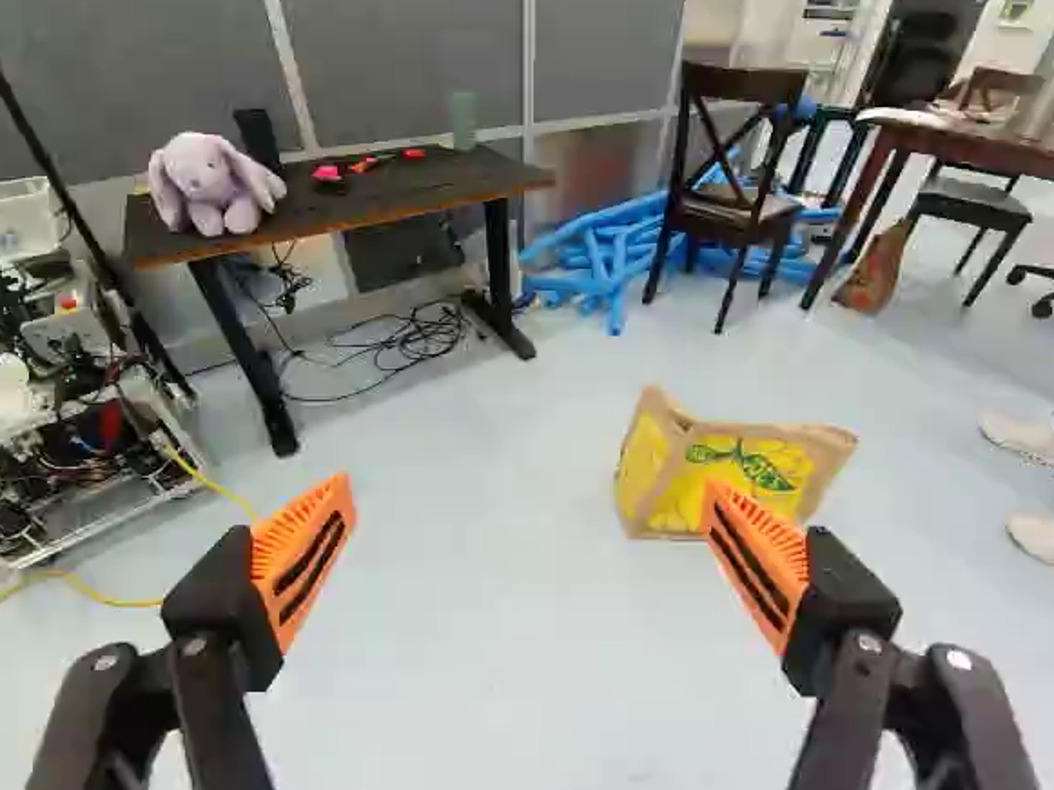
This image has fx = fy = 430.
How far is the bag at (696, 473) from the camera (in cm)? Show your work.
Actual span ≈ 47.5 cm
Opposite edges: (621, 457), (819, 501)
Span in the image = √((819 − 621)² + (501 − 457)²) = 203 px
Depth = focal length × actual span / span in the image = 430 × 47.5 / 203 = 100.6 cm
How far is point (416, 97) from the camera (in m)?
1.560
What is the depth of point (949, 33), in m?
5.029
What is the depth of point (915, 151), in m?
1.425
